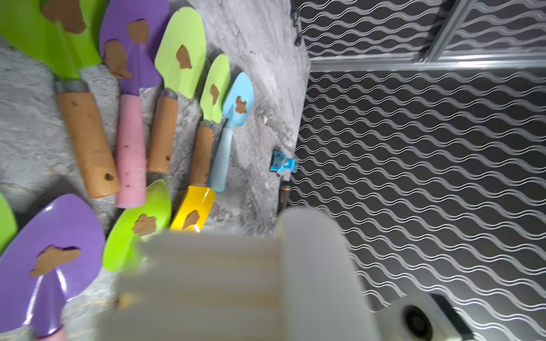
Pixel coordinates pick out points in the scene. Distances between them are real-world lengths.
<question>The spot at (x=225, y=153) from the spot at (x=318, y=65), distance?</question>
<answer>approximately 65 cm</answer>
<question>Are the camera and the spot at (x=300, y=84) separated by more than 120 cm?</question>
<answer>nope</answer>
<question>Depth check: is the spot at (x=318, y=65) in front of the spot at (x=225, y=153) from the camera's point of view?</question>
<answer>nope</answer>
<question>How far off is the spot at (x=383, y=127) from whoever took this picture?</question>
<answer>approximately 68 cm</answer>
<question>How far is the spot at (x=249, y=153) from where the picture was taken?</question>
<answer>approximately 43 cm</answer>
<question>which one closer to camera, the spot at (x=469, y=58) or the spot at (x=253, y=157)?</question>
<answer>the spot at (x=253, y=157)</answer>
